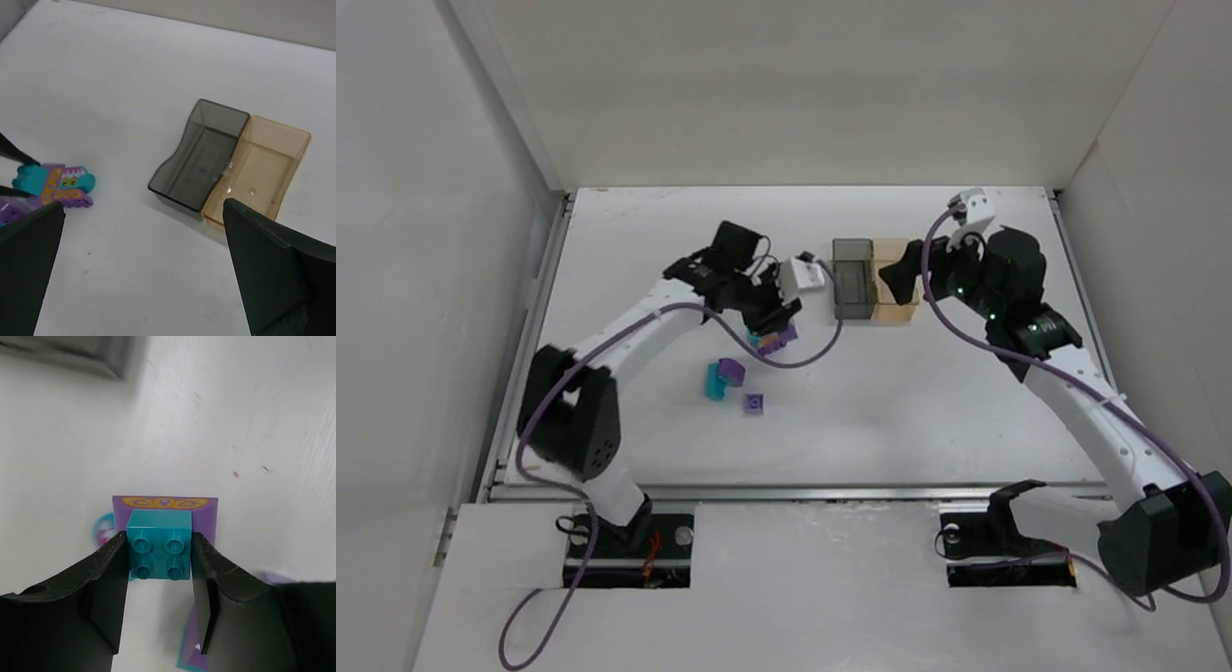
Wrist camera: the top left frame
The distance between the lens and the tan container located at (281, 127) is 37.4 cm.
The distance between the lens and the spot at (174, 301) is 36.4 cm.
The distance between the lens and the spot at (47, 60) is 61.4 cm.
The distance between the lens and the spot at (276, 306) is 8.7 cm.
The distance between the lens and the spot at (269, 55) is 50.5 cm.
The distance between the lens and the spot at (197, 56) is 53.4 cm.
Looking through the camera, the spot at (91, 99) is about 53.9 cm away.
